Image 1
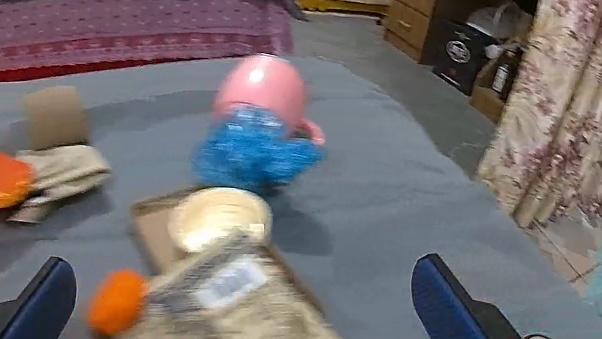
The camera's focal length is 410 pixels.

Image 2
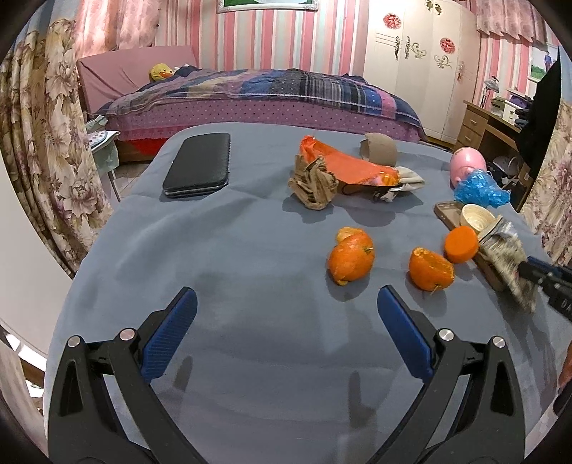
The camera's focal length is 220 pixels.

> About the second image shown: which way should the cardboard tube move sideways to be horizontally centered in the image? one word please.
left
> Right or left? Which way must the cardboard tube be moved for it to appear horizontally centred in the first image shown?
right
